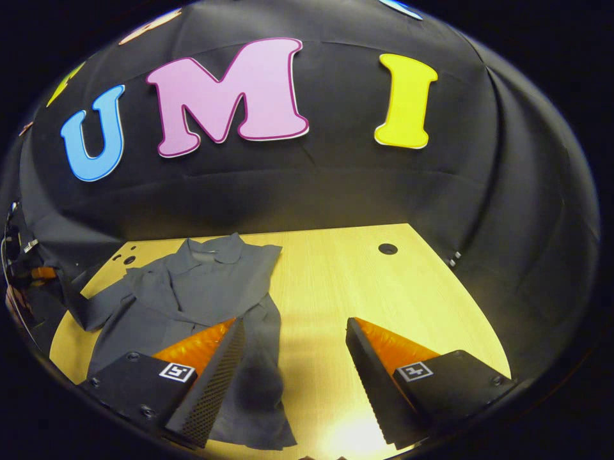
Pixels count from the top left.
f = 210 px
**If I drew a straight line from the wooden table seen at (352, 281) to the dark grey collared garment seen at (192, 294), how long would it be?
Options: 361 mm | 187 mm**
361 mm

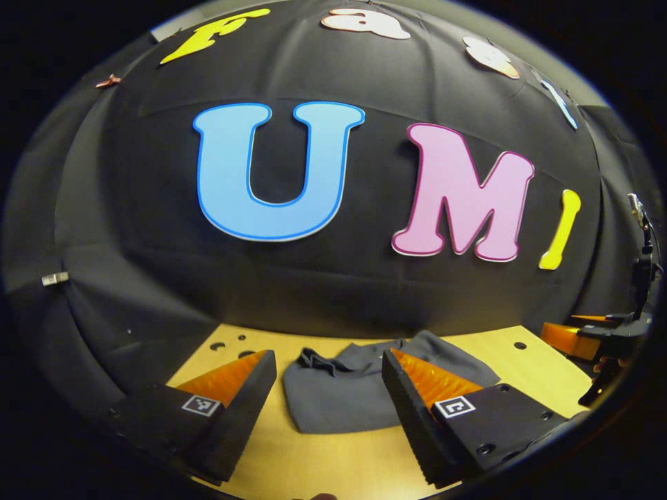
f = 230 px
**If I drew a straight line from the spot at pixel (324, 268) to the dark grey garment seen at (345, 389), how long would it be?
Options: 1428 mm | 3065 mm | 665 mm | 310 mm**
310 mm

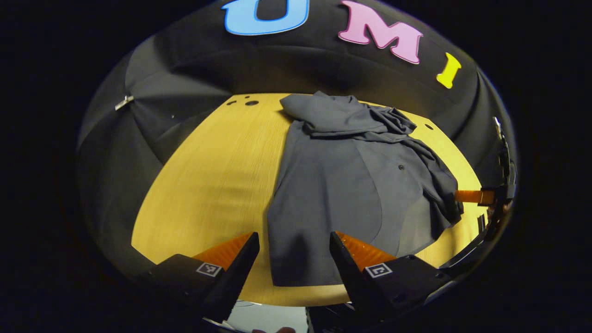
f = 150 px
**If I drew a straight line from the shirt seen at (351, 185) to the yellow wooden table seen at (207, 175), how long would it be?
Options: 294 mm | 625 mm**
294 mm

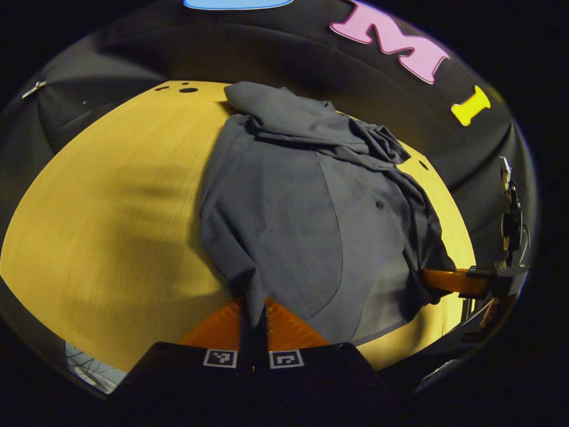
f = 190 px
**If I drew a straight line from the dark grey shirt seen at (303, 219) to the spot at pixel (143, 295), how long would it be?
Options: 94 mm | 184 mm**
184 mm

